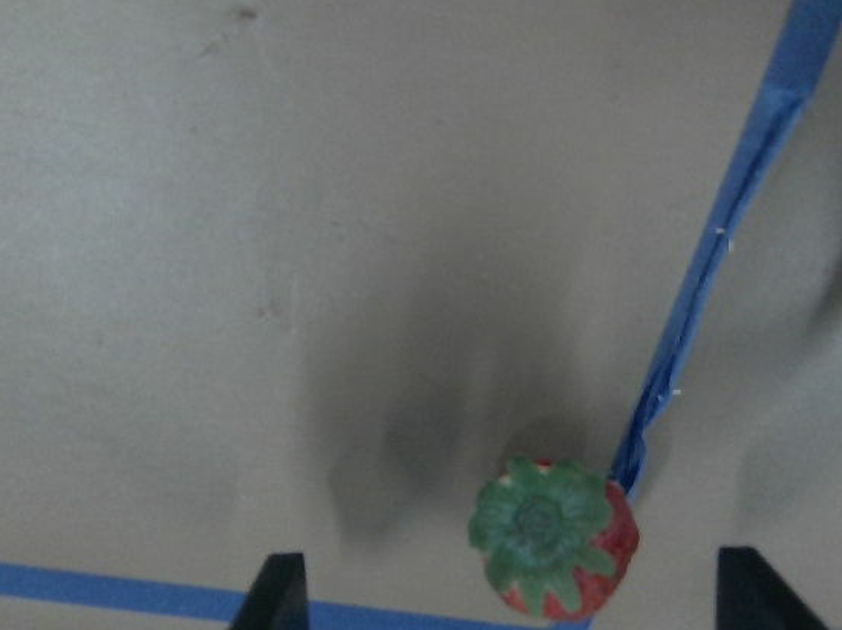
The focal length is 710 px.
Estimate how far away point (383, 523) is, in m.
0.157
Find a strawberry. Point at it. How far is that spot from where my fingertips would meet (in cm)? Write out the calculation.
Where the fingertips would meet: pixel (507, 570), depth ≈ 16.0 cm
Strawberry: pixel (554, 532), depth ≈ 13.0 cm
Ahead = object depth − fingertip depth = 13.0 − 16.0 = -3.0 cm
Right of the fingertips ≈ 0.6 cm
Down from the fingertips ≈ -1.8 cm
Distance = √(ahead² + right² + down²) = √((-3.0)² + 0.6² + (-1.8)²) = 3.5 cm
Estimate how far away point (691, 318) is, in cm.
14.1
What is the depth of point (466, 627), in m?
0.172
